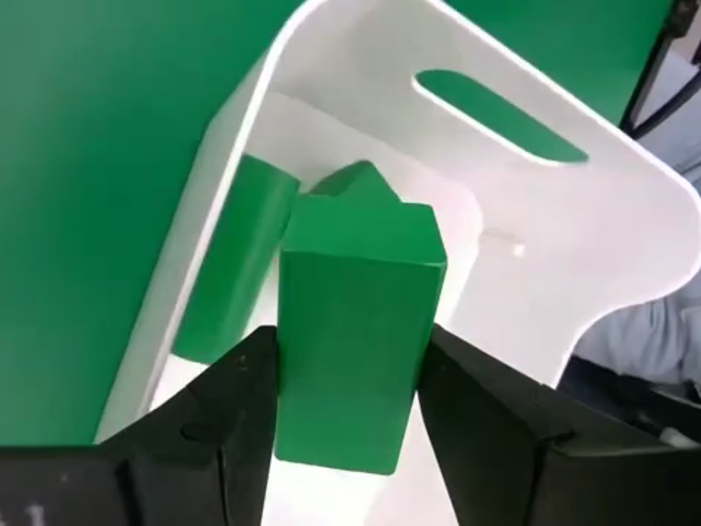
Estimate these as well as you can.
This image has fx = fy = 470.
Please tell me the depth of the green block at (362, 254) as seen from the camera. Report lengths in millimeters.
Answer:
85 millimeters.
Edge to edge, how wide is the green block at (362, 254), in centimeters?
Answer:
2.8 centimeters.
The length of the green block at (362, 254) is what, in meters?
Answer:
0.061 meters.
